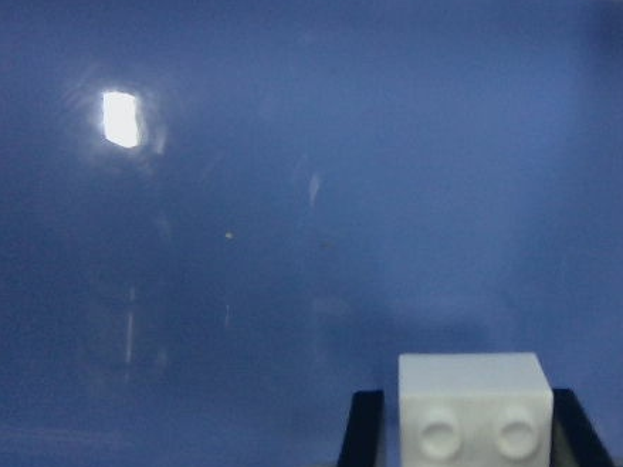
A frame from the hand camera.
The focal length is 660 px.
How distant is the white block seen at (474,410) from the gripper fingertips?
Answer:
2.3cm
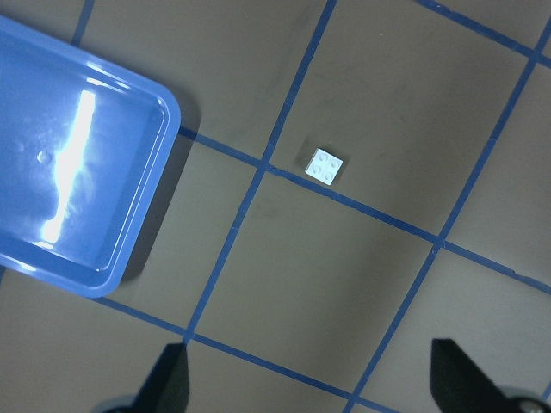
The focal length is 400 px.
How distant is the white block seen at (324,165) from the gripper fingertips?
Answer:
31.6cm
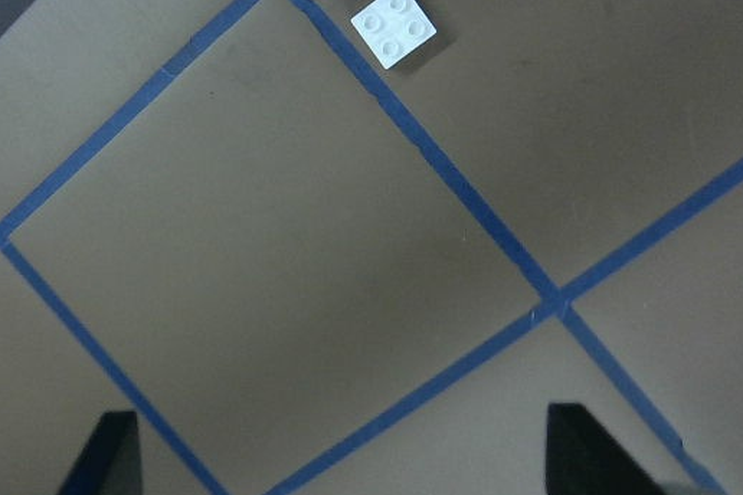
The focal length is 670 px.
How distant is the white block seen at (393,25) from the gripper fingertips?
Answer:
23.0cm
